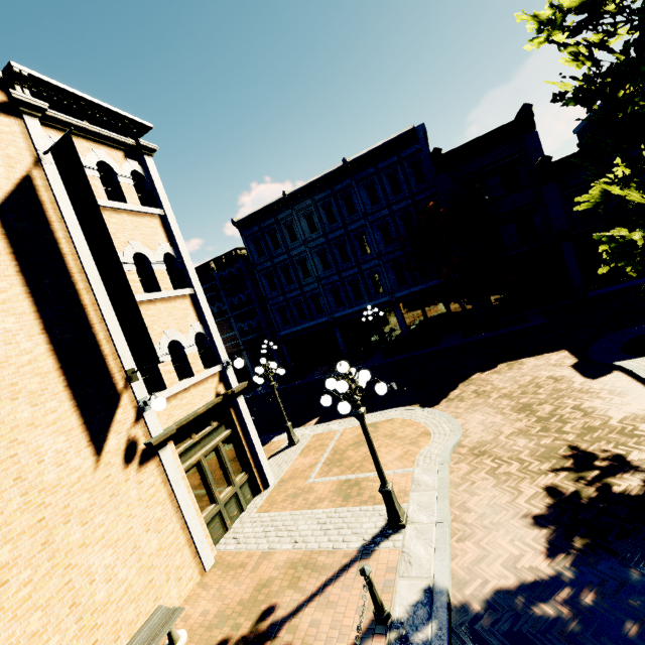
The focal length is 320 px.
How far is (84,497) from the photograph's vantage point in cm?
592

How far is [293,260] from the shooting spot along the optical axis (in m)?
25.7

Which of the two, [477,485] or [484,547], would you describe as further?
[477,485]

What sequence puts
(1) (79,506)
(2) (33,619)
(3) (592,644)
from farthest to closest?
(1) (79,506) → (2) (33,619) → (3) (592,644)

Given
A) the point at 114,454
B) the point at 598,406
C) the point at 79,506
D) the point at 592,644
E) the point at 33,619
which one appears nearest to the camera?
the point at 592,644

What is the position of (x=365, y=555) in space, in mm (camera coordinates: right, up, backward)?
(853, -4646, -6422)

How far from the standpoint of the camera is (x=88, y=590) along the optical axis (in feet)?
18.3

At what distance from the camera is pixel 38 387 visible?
5797 mm

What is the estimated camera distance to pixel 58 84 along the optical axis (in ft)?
24.7

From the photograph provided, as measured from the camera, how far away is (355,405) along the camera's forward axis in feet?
21.9

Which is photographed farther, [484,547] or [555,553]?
[484,547]

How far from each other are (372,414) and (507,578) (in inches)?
319

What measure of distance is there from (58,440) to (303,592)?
532 centimetres

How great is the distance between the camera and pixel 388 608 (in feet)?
16.8

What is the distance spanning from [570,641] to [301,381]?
20039 millimetres

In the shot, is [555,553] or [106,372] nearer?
[555,553]

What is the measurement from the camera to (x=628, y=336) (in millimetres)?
12172

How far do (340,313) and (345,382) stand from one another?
61.0 ft

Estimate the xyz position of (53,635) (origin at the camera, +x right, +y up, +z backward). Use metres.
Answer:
(-4.21, -4.90, -5.05)

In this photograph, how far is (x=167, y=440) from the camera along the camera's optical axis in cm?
757

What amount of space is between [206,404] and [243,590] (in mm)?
4313

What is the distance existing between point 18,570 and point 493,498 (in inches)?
334

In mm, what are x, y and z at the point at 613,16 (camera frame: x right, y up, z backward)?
(6353, 6684, -7047)
